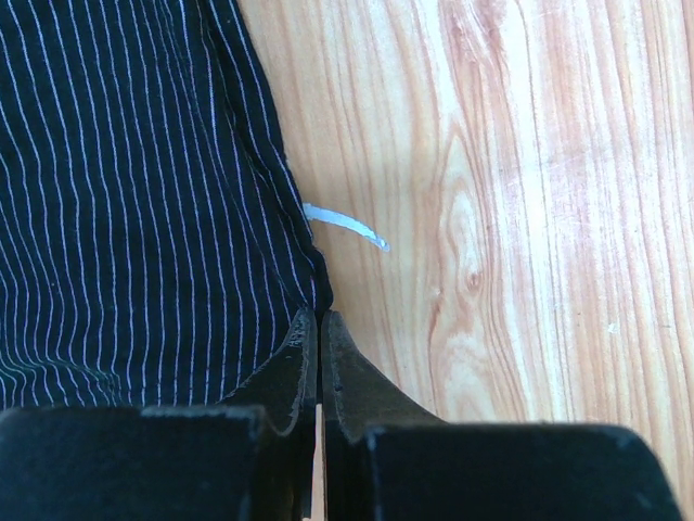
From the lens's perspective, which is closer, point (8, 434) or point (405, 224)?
point (8, 434)

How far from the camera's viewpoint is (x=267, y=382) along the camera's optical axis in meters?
0.088

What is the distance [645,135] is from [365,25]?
77 millimetres

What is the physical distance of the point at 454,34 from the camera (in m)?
0.122

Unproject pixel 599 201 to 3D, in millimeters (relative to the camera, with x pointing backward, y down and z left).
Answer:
(-129, -16, -68)

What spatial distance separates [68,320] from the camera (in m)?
0.165

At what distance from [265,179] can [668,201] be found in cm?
11.1

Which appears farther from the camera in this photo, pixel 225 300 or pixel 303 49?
pixel 225 300

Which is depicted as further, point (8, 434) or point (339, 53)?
point (339, 53)

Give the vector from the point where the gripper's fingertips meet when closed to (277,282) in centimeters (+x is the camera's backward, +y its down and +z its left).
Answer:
(-0.1, -1.2, 1.4)

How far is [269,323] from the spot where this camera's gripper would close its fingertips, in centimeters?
1.8

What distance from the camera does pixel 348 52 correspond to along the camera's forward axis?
128 mm

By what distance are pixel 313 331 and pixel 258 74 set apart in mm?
74

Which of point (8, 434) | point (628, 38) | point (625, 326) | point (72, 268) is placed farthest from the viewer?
point (72, 268)

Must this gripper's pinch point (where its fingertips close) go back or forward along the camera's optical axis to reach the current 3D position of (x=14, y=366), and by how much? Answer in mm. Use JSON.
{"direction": "forward", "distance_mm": 27}

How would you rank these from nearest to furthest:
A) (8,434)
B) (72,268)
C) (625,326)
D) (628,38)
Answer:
(8,434) < (628,38) < (625,326) < (72,268)

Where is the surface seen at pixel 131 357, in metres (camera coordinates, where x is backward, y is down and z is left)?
(-0.161, 0.034, 0.076)

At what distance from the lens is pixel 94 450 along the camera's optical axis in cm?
3.1

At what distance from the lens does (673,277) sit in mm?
133

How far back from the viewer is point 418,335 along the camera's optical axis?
15.1 cm

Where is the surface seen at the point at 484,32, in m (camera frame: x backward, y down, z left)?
(-0.121, -0.058, -0.035)

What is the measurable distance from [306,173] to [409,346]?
6.4 centimetres

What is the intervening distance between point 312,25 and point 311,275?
72 mm

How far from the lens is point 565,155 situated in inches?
5.01

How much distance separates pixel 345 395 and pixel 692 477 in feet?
0.447

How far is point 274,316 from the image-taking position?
15.3 cm

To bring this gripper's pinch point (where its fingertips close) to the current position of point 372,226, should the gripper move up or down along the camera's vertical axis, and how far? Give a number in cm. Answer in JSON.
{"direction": "up", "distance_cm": 2.9}
